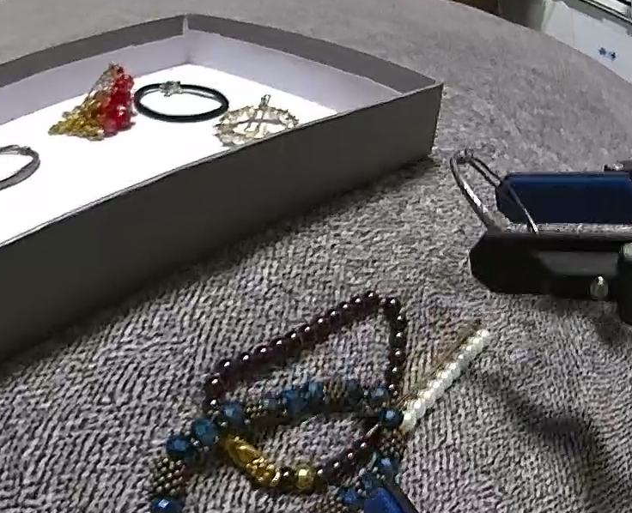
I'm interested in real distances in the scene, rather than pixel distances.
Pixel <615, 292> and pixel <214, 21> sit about 27.6 centimeters from each other.
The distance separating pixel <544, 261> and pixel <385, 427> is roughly 6.3 centimeters.
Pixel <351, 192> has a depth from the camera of 20.4 centimeters.
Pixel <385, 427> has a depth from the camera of 13.9 centimeters.
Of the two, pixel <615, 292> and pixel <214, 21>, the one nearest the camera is pixel <615, 292>.
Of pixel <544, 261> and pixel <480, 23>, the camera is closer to pixel <544, 261>.
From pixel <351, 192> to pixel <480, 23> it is 53.2 centimeters.
